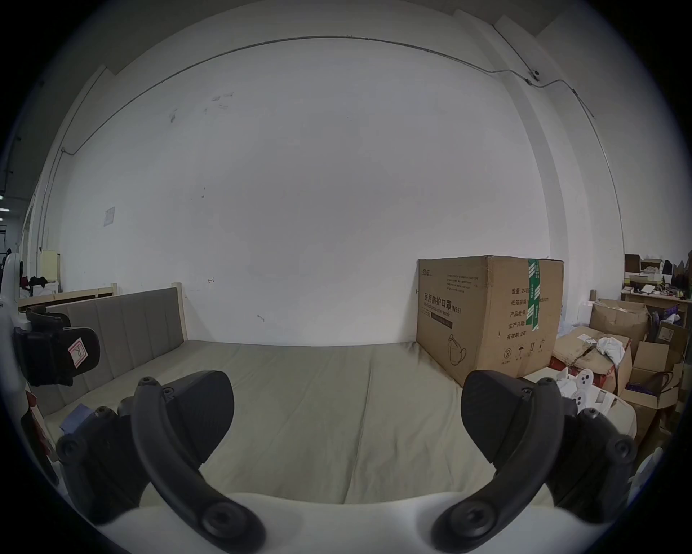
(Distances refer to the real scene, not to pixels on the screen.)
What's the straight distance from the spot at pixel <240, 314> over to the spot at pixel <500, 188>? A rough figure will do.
204 cm

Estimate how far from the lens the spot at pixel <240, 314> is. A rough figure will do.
112 cm

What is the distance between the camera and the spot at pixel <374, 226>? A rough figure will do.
115 cm

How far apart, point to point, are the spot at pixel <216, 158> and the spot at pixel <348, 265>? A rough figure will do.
116 cm

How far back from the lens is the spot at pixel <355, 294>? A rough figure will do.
116 cm

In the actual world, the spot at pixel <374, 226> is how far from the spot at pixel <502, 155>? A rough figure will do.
134 cm

